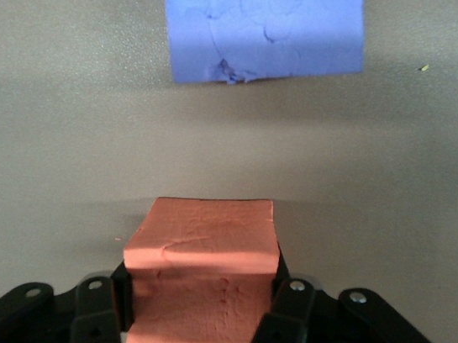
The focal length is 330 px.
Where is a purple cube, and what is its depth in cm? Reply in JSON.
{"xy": [264, 7], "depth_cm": 10.0}
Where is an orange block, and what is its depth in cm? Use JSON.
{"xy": [202, 262], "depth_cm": 12.2}
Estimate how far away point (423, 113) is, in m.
0.162
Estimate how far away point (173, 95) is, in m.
0.165
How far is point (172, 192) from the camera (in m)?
0.176
